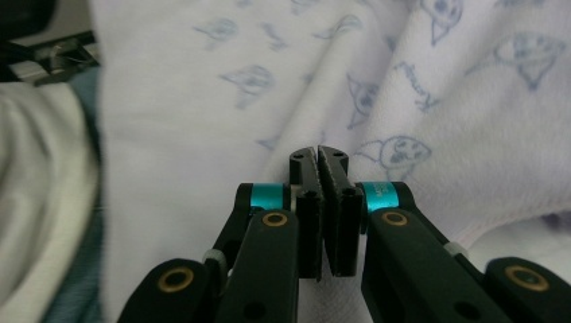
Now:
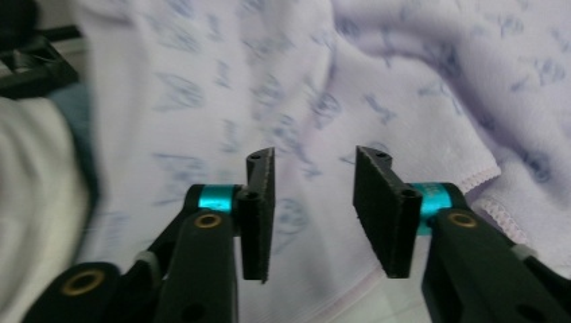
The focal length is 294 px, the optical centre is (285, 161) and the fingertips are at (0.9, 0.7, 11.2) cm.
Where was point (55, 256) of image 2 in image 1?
[67, 233]
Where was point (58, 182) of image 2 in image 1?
[70, 159]
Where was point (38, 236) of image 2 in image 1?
[49, 213]
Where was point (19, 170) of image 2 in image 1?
[33, 148]
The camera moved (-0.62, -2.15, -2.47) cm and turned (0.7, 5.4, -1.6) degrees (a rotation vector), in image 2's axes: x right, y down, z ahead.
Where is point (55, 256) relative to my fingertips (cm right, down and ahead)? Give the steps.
Match in image 1: (67, 233)
Lens distortion: small
Without the rotation = (67, 233) rotated by (-0.7, -5.4, 1.6) degrees = (18, 236)
Parallax in x = 18 - 55 = -37 px
Pixels from centre = 18 - 285 = -267 px
Depth = (focal length * move right - pixels from centre * move ahead) / parallax = (294 * (-0.62) - (-267) * (-2.47)) / (-37) = (-182.28 - 659.49) / (-37) = -841.77 / (-37) = 22.8 cm
Right of the camera ~ -18.0 cm
Down from the camera ~ 7.5 cm
Offset = (right, down, depth) - fingertips = (-18.0, 7.5, 22.8) - (0.9, 0.7, 11.2) = (-18.9, 6.8, 11.6) cm
Between the fingers? no
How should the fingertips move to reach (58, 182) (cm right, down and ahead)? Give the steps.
Match in image 1: (70, 159)
Lens distortion: small
Without the rotation = (70, 159) rotated by (-0.7, -5.4, 1.6) degrees = (24, 156)
Parallax in x = 24 - 58 = -34 px
Pixels from centre = 24 - 285 = -261 px
Depth = (focal length * move right - pixels from centre * move ahead) / parallax = (294 * (-0.62) - (-261) * (-2.47)) / (-34) = (-182.28 - 644.67) / (-34) = -826.95 / (-34) = 24.3 cm
Right of the camera ~ -18.9 cm
Down from the camera ~ 1.8 cm
Offset = (right, down, depth) - fingertips = (-18.9, 1.8, 24.3) - (0.9, 0.7, 11.2) = (-19.8, 1.1, 13.1) cm
Between the fingers? no
